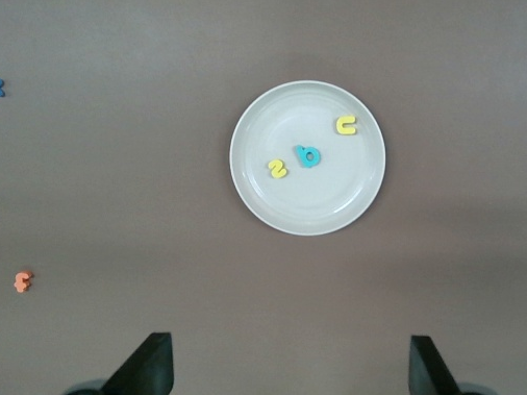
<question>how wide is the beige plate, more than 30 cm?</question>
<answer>Nope.</answer>
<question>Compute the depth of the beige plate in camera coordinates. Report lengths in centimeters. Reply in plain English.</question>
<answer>I'd estimate 54.5 cm.</answer>
